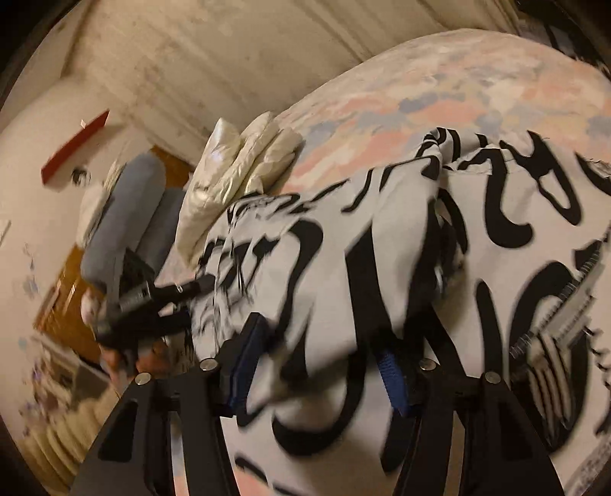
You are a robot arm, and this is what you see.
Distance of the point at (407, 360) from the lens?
7.7 centimetres
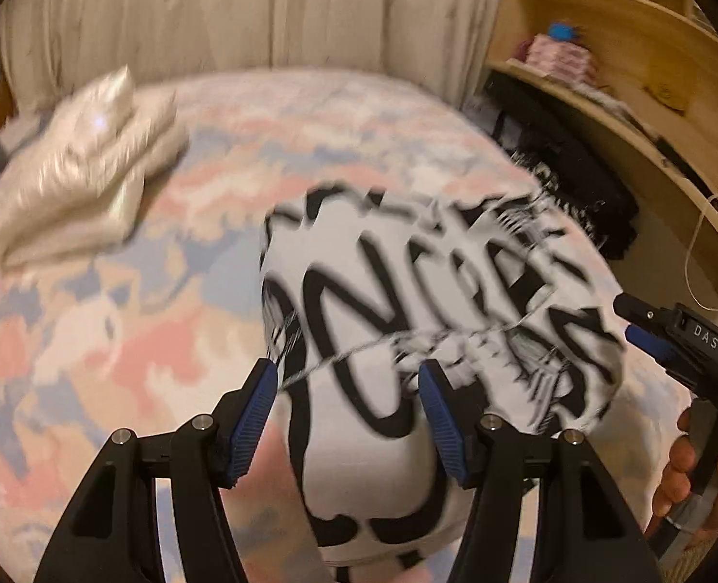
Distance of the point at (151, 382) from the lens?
20.4 centimetres
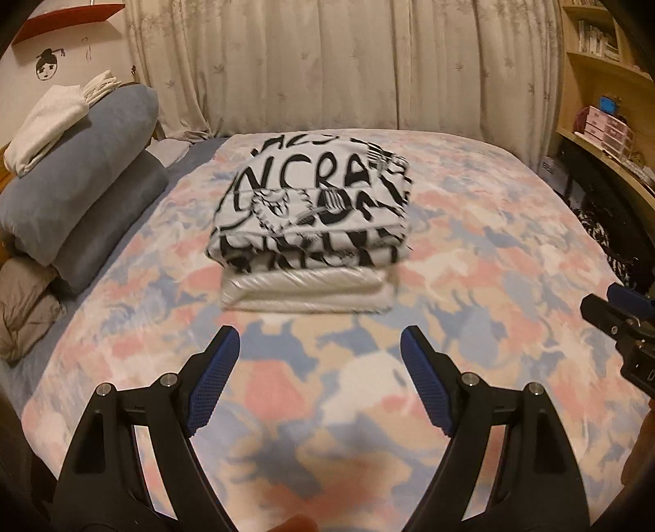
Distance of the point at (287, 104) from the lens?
128.1 centimetres
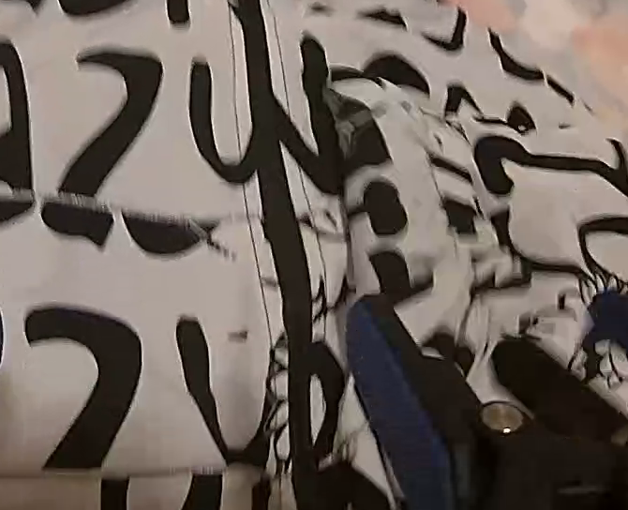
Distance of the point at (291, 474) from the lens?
19.4 centimetres
